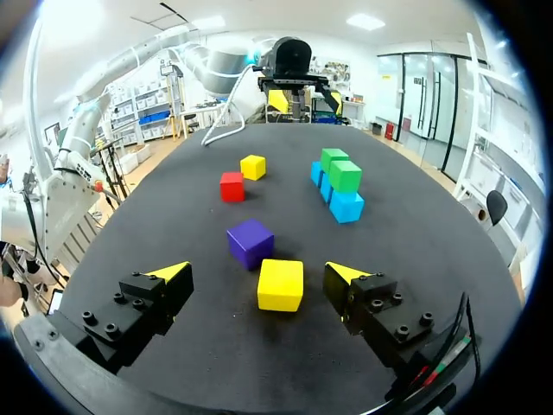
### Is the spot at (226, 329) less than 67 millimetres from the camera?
No.

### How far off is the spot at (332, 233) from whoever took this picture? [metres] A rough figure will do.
Approximately 0.19 metres.

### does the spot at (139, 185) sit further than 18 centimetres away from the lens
Yes.

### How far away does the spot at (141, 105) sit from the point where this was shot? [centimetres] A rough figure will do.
Approximately 341 centimetres.

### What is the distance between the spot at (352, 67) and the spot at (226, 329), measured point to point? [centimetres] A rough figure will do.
Approximately 523 centimetres.

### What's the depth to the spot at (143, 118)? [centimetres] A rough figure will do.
Approximately 354 centimetres.

